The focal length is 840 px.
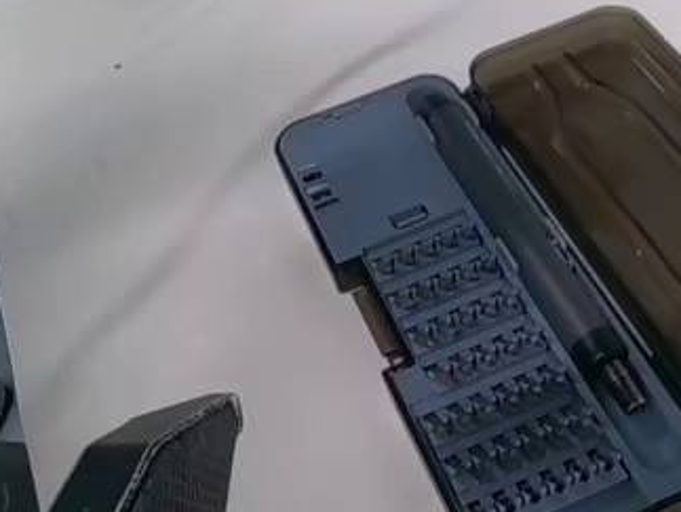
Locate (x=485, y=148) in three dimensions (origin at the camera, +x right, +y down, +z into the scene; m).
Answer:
(0.056, -0.041, 0.324)

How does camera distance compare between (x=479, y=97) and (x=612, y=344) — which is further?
(x=479, y=97)

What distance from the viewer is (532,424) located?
251 millimetres

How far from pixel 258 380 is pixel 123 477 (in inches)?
8.56

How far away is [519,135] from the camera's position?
1.075 feet

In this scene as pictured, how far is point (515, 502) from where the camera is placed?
238mm

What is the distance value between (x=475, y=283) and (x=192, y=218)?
0.119 metres

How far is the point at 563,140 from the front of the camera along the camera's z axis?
0.321 m

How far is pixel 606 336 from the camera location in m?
0.263

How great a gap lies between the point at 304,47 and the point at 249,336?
15.4cm

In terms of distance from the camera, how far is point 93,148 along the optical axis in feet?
1.237

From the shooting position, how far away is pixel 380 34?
38.9 centimetres

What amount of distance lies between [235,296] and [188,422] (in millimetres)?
228

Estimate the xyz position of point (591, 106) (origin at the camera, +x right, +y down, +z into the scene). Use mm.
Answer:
(98, -58, 329)

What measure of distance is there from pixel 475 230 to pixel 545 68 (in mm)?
90

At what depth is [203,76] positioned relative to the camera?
392mm

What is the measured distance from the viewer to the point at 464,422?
0.256 metres

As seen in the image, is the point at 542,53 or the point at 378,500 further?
the point at 542,53

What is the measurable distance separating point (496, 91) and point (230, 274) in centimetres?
13.1

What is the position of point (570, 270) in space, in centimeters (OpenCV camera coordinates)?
(7.9, 0.5, 28.4)
